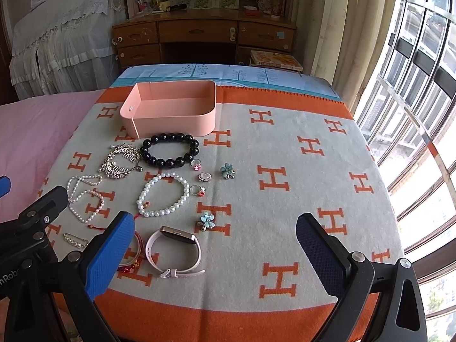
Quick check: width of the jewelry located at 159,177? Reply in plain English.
Close to 82 millimetres.
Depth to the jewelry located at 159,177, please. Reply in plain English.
Estimated at 289 millimetres.
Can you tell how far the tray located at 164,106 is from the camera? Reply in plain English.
Maybe 409 millimetres.
